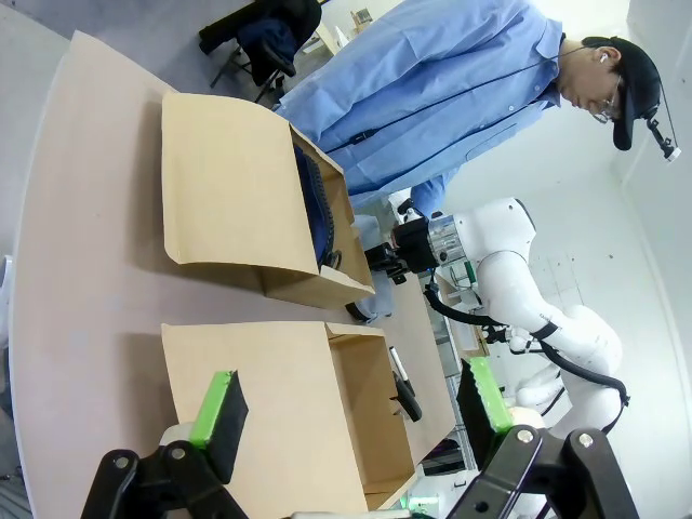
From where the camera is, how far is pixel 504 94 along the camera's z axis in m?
0.711

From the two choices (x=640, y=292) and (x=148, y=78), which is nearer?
(x=148, y=78)

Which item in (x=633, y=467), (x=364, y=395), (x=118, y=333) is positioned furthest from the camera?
(x=633, y=467)

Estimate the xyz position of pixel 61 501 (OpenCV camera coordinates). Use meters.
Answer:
(-0.196, 0.163, 0.182)

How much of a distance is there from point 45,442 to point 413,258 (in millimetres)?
604

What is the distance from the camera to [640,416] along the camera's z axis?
2.378 metres

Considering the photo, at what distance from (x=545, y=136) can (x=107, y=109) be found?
3.125m

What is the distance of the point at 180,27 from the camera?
6.109 ft

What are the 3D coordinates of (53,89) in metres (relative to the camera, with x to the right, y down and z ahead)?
(-0.281, -0.169, 0.274)

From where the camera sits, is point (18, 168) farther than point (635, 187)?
No

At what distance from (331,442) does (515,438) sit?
317 millimetres

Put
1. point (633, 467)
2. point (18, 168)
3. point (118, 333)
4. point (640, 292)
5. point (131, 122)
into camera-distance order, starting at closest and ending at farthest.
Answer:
point (118, 333) → point (131, 122) → point (18, 168) → point (633, 467) → point (640, 292)

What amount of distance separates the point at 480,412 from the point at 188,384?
0.797 feet

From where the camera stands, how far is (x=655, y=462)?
2.157 m

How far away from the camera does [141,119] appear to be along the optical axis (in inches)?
15.09

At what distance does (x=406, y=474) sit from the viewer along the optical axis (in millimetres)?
527

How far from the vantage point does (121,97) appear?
1.181 feet

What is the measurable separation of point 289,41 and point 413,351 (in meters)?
1.843

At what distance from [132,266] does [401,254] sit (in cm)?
47.1

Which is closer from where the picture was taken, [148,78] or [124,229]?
[124,229]

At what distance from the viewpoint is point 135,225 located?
341 millimetres

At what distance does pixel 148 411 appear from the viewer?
285 mm

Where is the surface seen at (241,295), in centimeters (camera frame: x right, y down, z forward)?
(-12.4, 3.6, 45.6)
